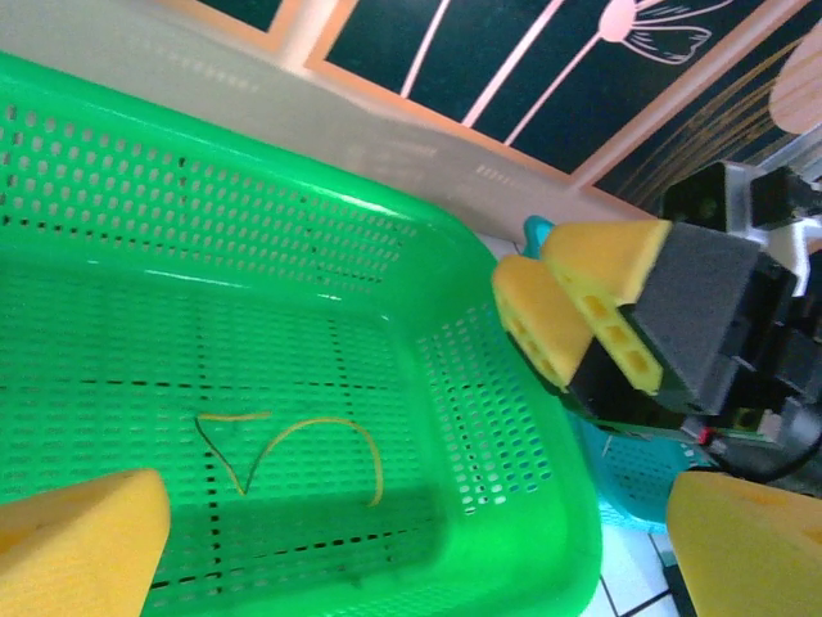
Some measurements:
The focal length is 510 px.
**does the green basket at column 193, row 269 fall within 10 cm of gripper tips
(Y/N)**
N.

